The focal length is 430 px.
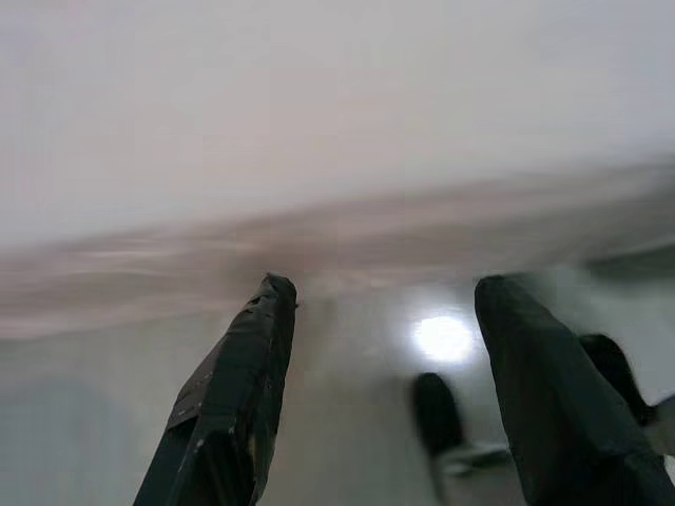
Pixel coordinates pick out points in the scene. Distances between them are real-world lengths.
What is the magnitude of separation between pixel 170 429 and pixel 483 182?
0.608ft

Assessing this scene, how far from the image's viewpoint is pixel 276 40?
0.213 meters

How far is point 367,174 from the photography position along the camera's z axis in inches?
8.16

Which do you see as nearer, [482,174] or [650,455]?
[650,455]

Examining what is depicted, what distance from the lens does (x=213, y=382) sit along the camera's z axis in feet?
0.220

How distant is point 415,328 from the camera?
686 millimetres

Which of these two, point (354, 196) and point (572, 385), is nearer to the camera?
point (572, 385)

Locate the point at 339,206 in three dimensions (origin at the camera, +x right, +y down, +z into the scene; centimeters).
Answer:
(0.0, -2.3, 21.6)

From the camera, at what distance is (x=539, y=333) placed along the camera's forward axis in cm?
7.7

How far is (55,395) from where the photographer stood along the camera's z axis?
909mm

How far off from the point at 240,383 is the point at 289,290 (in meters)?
0.041

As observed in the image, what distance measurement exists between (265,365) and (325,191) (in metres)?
0.147

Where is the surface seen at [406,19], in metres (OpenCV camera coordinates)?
(0.033, -0.115, 0.210)

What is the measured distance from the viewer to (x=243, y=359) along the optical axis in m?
0.071

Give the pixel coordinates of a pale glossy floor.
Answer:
(443, 337)

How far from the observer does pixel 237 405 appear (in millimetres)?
62

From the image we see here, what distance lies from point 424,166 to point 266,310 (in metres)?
0.145
